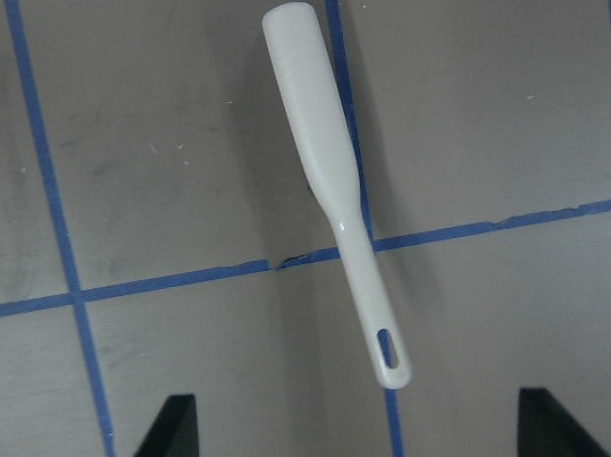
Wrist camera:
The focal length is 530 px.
Measure the surface at x=459, y=201 to the surface at x=74, y=204, straight line.
1: 21 centimetres 2: 31 centimetres
Answer: 2
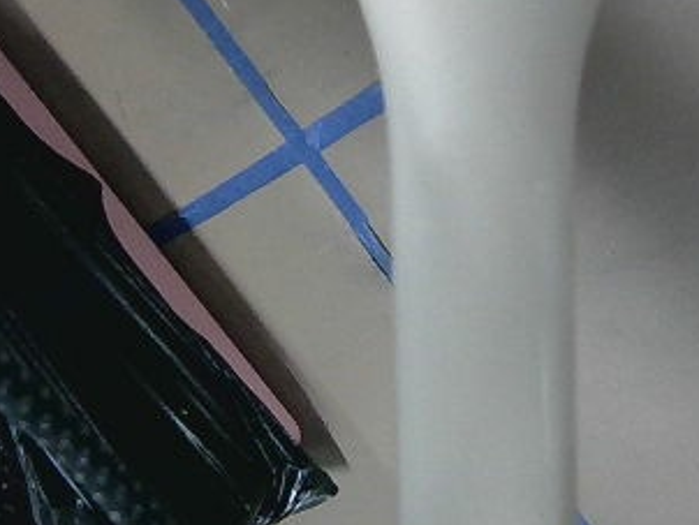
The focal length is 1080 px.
Measure the surface at x=135, y=306 to the surface at x=290, y=77, straight line.
1: 7 centimetres 2: 4 centimetres 3: 23 centimetres 4: 13 centimetres
Answer: 4
